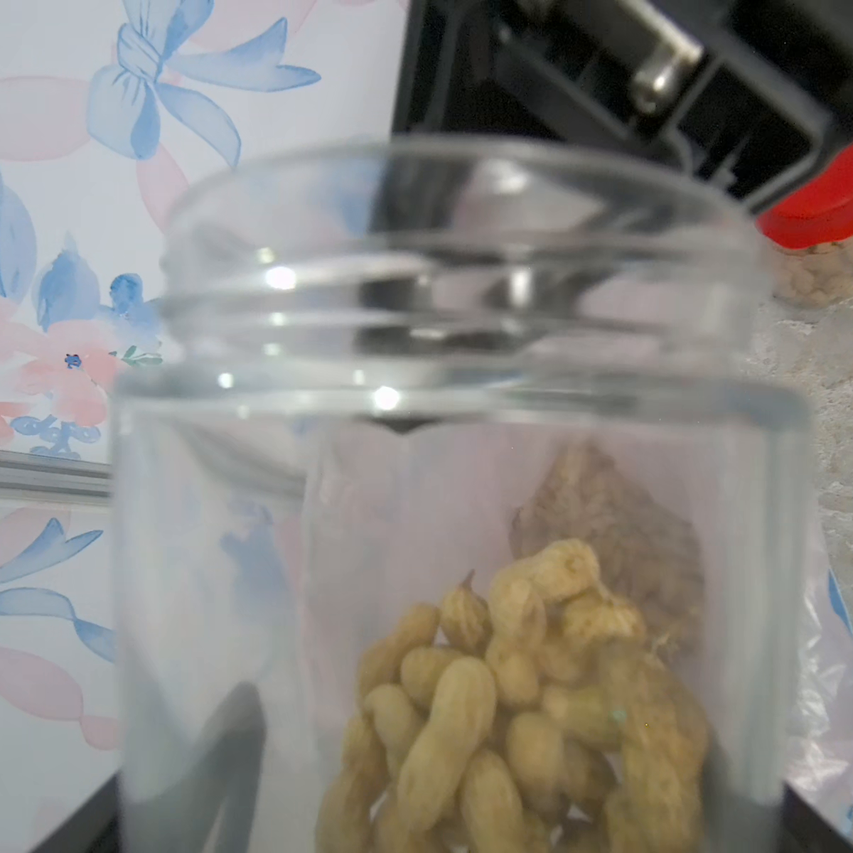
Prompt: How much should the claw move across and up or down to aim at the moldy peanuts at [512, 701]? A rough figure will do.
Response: 1 cm right / 1 cm up.

